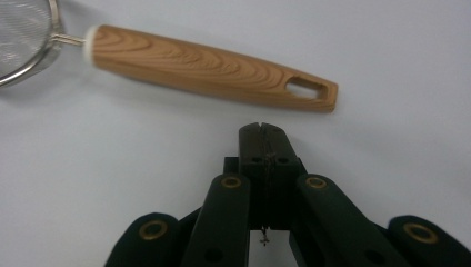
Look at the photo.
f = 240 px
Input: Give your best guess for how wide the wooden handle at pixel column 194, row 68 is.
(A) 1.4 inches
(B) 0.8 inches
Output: B
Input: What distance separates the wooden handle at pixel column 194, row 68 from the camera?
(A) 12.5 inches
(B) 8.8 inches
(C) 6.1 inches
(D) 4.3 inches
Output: D
